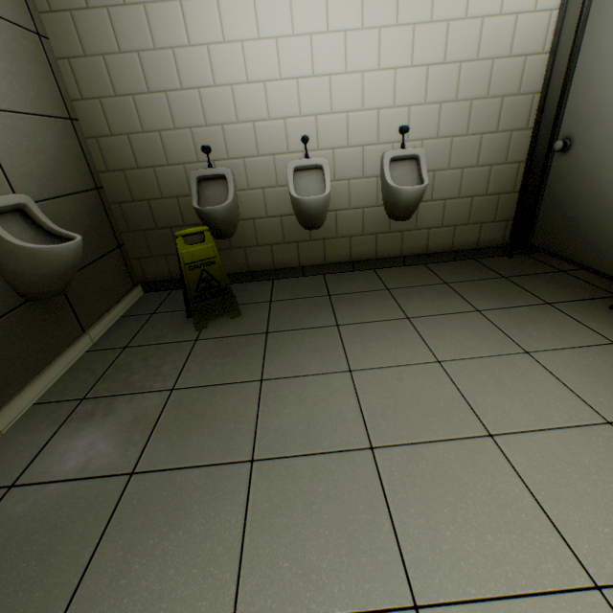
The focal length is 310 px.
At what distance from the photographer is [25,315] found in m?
1.75

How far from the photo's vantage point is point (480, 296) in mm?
2355

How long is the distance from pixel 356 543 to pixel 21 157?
2.62 meters

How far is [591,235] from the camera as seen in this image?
213 cm

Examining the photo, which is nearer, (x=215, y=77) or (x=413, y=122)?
(x=215, y=77)

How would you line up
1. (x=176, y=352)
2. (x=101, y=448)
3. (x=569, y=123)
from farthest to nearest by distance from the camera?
(x=569, y=123)
(x=176, y=352)
(x=101, y=448)

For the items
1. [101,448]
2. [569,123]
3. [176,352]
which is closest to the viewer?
[101,448]

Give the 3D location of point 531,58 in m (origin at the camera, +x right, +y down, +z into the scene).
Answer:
(1.72, -1.89, 2.34)

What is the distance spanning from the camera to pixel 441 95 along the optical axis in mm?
2418

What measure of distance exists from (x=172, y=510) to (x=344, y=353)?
1.13m

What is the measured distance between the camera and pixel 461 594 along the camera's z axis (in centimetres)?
85

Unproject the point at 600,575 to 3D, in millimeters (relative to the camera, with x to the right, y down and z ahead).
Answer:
(824, 754, 860)

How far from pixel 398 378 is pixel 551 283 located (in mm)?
1751

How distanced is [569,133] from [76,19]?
11.7 ft

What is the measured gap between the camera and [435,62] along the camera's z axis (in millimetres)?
2320

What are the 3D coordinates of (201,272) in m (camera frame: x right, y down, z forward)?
(-0.76, -0.24, 2.21)

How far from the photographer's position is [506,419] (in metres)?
1.35

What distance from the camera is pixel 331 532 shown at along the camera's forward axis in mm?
1016

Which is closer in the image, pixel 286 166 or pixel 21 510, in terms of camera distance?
pixel 21 510

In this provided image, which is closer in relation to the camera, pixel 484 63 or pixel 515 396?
pixel 515 396

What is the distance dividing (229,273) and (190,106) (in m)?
1.38

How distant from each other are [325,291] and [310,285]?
0.64 feet

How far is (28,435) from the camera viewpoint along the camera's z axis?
1.51 metres
